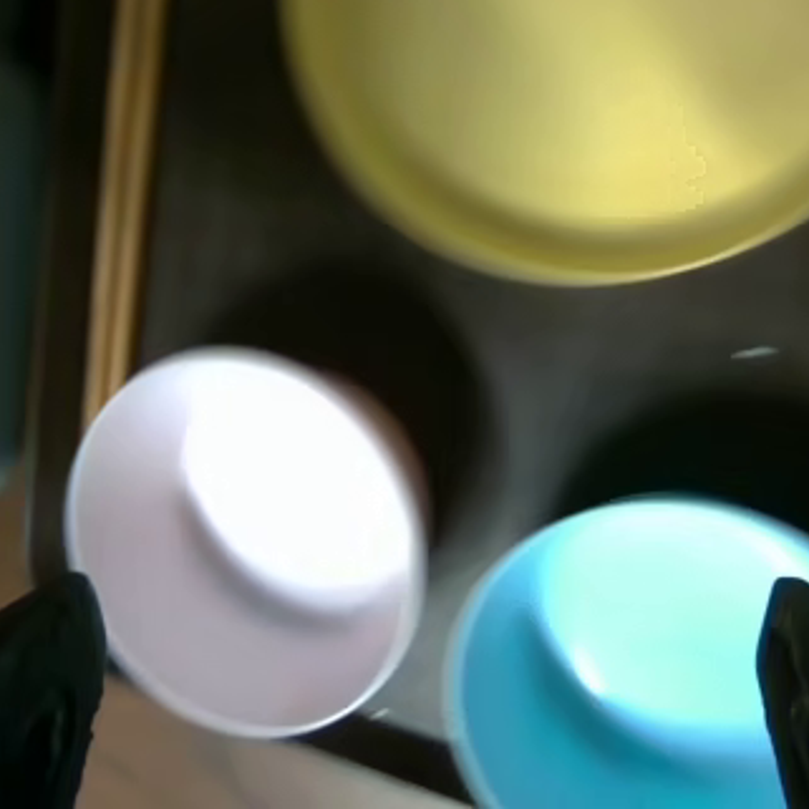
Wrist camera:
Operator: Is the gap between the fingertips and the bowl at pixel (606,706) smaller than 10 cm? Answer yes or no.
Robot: no
